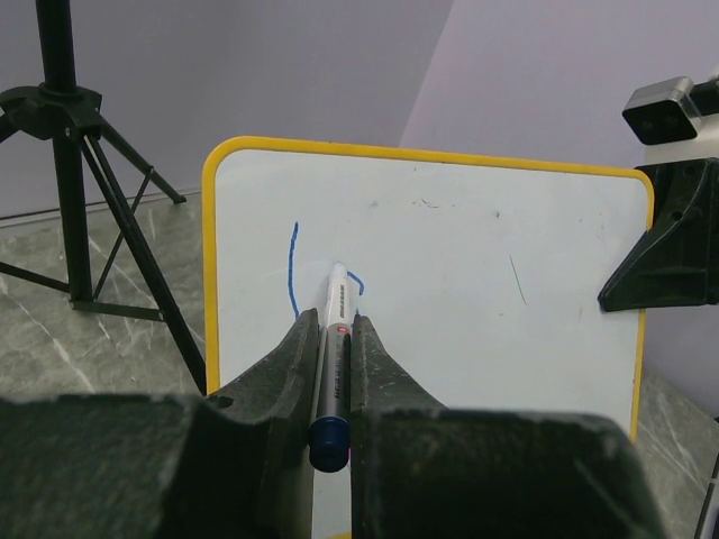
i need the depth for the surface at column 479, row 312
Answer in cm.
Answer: 25.0 centimeters
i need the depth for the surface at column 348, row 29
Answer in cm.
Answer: 66.3 centimeters
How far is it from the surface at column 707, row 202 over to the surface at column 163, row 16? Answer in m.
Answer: 0.560 meters
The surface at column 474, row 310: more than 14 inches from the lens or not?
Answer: No
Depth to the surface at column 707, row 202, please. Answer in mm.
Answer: 291 millimeters
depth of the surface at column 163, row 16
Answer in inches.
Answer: 19.6 inches
